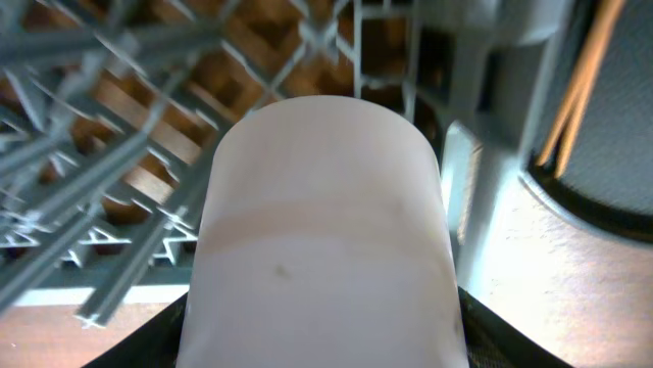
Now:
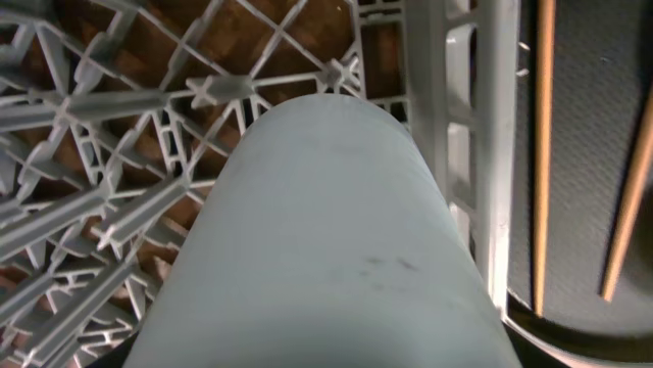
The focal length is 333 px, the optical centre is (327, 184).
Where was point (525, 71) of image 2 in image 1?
out of view
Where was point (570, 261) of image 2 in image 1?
[627, 106]
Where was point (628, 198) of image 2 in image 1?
out of view
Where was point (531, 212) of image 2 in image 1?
[594, 16]
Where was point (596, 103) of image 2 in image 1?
out of view
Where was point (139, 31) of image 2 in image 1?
out of view
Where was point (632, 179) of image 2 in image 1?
out of view
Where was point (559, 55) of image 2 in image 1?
out of view
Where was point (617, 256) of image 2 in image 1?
out of view
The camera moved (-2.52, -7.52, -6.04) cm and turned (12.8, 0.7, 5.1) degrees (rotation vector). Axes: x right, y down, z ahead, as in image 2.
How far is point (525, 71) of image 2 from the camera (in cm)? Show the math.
Match in image 1: out of view, so can't triangulate
Depth ≈ 20.7 cm
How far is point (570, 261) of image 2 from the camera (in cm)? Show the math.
Match in image 1: (627, 106)
Lens distortion: small
Corrected for the turn = (627, 106) rotated by (-12.8, -0.7, -5.1) degrees = (605, 157)
Shift in y = 157 - 261 = -104 px
Pixels from centre = 157 - 184 = -27 px
Depth = (focal length * move down - pixels from centre * move ahead) / shift = (333 * (-7.52) - (-27) * (-6.04)) / (-104) = (-2504.16 - 163.08) / (-104) = -2667.24 / (-104) = 25.6 cm
